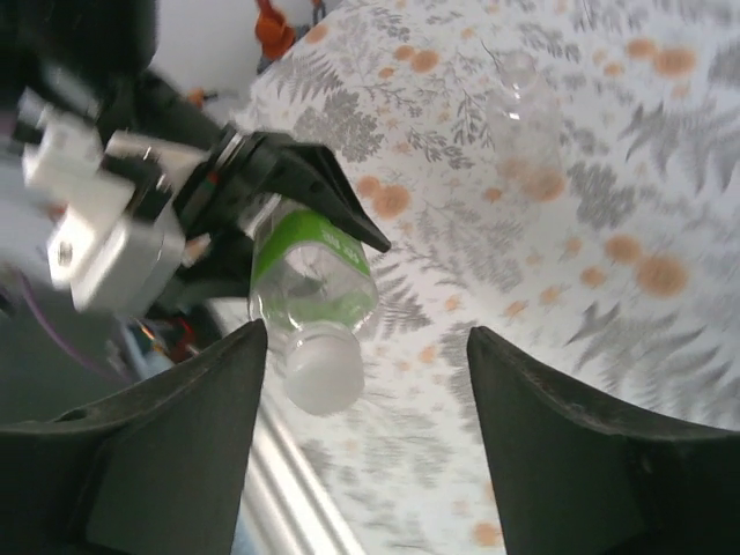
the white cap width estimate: 3.2 cm
